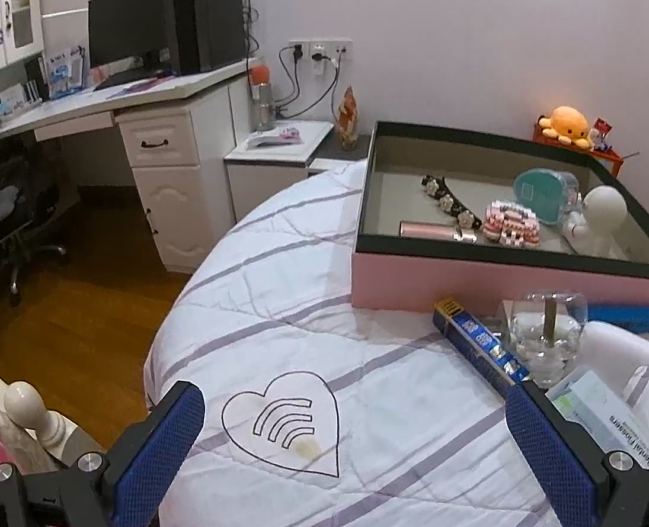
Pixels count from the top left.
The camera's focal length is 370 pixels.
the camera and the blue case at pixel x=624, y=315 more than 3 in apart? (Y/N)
Y.
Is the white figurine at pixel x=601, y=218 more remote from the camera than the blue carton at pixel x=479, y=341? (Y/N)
Y.
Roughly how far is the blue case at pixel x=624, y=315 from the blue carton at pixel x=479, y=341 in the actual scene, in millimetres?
Best guess: 132 mm.
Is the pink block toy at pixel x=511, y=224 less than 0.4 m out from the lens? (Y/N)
Y.
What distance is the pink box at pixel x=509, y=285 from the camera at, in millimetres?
Maybe 219 mm.
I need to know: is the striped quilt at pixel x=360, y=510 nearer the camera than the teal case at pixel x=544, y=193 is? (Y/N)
Y.
